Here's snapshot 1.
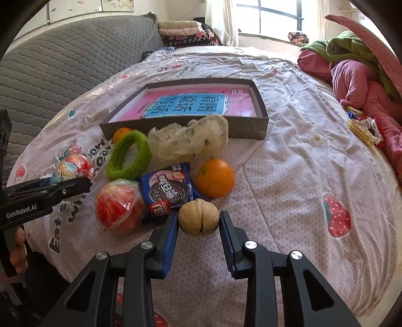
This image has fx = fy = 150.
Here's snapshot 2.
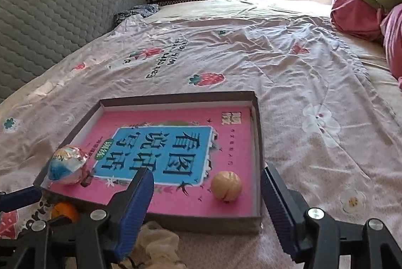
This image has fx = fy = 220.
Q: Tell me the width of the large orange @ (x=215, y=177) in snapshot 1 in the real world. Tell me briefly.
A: I'd say 3.9 centimetres.
